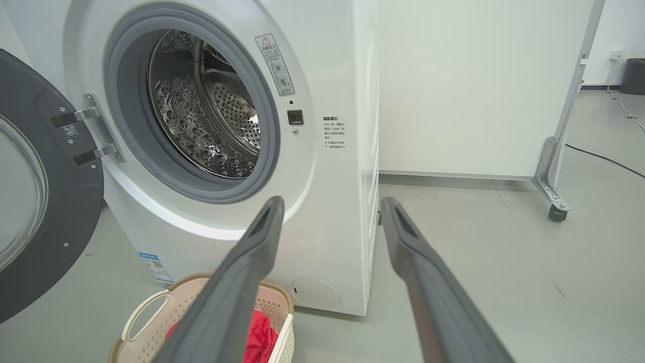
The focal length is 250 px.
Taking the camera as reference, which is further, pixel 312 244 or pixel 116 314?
pixel 116 314

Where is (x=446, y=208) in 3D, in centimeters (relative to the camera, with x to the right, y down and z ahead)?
(45.7, 4.5, 90.8)

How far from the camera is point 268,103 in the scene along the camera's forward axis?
1.185 feet

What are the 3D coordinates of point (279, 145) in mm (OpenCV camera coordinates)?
(-67, -81, 396)

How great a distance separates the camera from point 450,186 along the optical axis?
1035mm

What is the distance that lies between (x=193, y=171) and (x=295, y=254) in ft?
0.94

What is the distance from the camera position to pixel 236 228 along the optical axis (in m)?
0.51

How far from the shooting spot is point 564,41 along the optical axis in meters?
0.65

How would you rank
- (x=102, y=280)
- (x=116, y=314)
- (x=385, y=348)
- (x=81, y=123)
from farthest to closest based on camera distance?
(x=102, y=280) → (x=116, y=314) → (x=385, y=348) → (x=81, y=123)

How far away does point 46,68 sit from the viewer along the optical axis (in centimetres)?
40.3

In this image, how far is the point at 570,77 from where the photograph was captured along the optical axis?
27.16 inches

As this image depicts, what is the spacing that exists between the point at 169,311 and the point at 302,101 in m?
0.49

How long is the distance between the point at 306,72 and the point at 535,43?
76.9 centimetres

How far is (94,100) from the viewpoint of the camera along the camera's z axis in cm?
43.5

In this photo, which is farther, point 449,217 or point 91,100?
point 449,217

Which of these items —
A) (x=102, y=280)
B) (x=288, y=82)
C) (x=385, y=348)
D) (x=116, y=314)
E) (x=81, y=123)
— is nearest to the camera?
(x=288, y=82)

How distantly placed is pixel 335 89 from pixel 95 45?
0.41m

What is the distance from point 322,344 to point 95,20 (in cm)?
70.7

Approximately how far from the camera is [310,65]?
305 millimetres

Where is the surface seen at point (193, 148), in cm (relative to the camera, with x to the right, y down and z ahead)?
(-36.1, -13.4, 69.7)

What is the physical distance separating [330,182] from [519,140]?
80.9cm

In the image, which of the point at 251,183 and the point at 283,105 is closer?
the point at 283,105

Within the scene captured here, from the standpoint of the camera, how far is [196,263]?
1.936 ft
